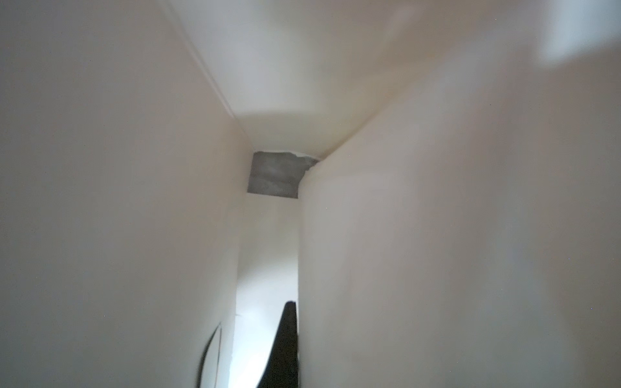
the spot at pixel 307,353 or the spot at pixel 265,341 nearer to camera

The spot at pixel 307,353.

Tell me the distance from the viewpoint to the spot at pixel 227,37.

~55 mm.

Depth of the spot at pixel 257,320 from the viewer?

~121 mm.

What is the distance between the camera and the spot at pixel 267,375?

~60 mm.

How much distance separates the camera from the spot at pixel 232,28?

~53 mm.

